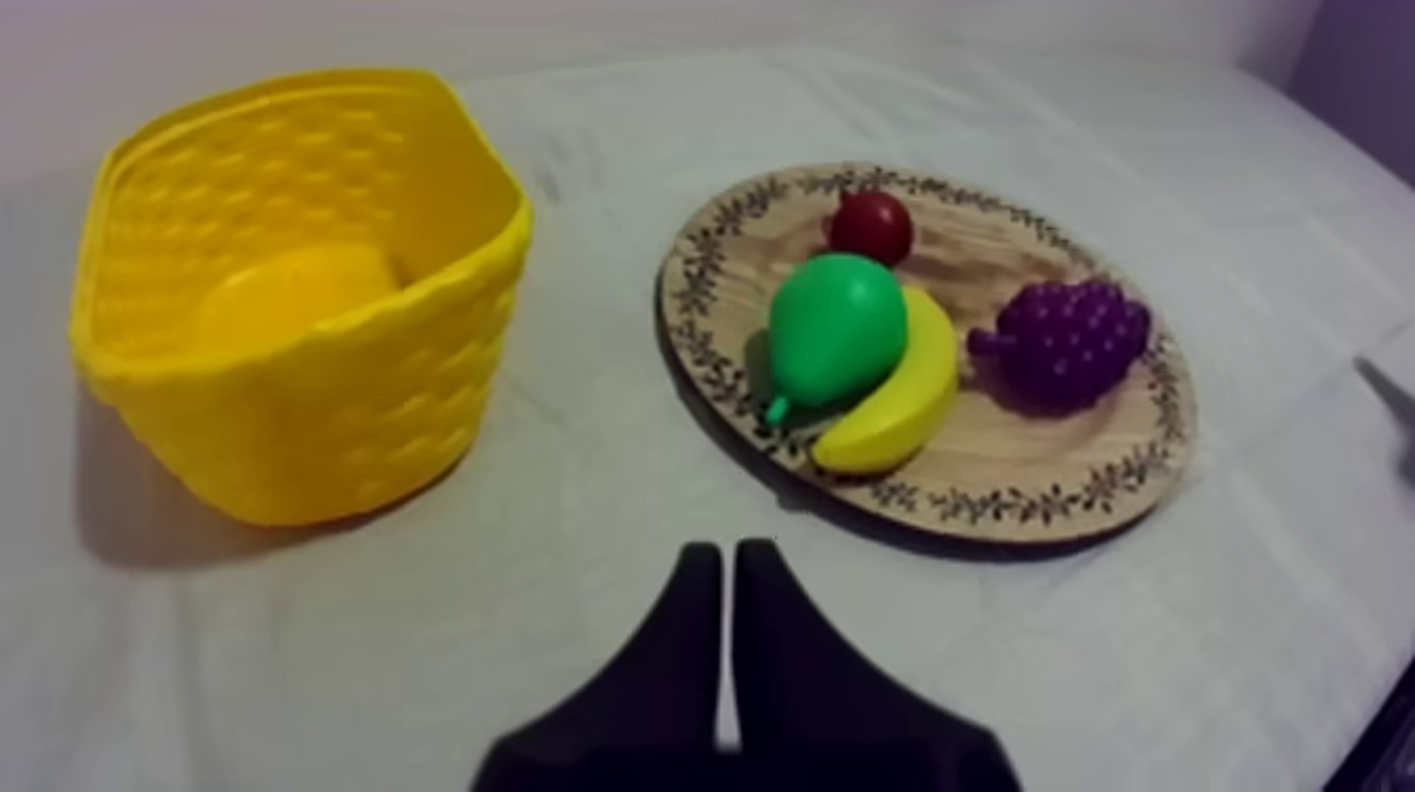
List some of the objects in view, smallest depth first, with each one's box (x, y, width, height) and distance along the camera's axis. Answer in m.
- yellow basket: [69, 70, 464, 454]; 0.273 m
- yellow toy banana: [813, 286, 145, 188]; 0.348 m
- green toy pear: [766, 253, 139, 172]; 0.364 m
- round wooden plate: [659, 164, 537, 382]; 0.376 m
- purple toy grapes: [966, 278, 186, 131]; 0.393 m
- small red toy fruit: [828, 192, 86, 73]; 0.454 m

